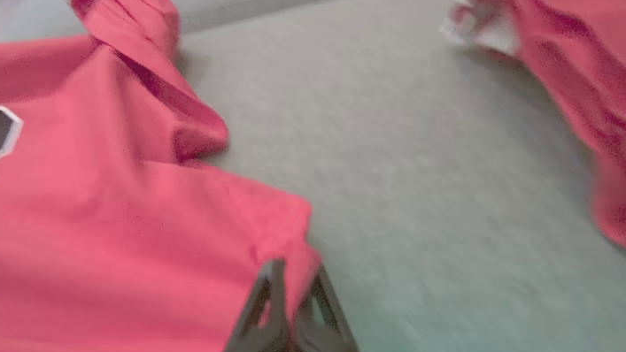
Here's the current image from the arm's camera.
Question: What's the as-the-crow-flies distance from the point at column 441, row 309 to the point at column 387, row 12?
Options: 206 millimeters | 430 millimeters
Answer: 206 millimeters

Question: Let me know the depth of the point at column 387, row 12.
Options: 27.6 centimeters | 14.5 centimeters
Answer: 27.6 centimeters

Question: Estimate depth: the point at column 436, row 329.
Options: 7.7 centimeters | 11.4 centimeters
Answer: 11.4 centimeters

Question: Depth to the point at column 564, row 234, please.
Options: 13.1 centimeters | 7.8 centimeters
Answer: 13.1 centimeters

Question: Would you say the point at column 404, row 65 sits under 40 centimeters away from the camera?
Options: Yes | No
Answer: Yes

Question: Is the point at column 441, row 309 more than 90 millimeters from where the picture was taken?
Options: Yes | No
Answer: Yes

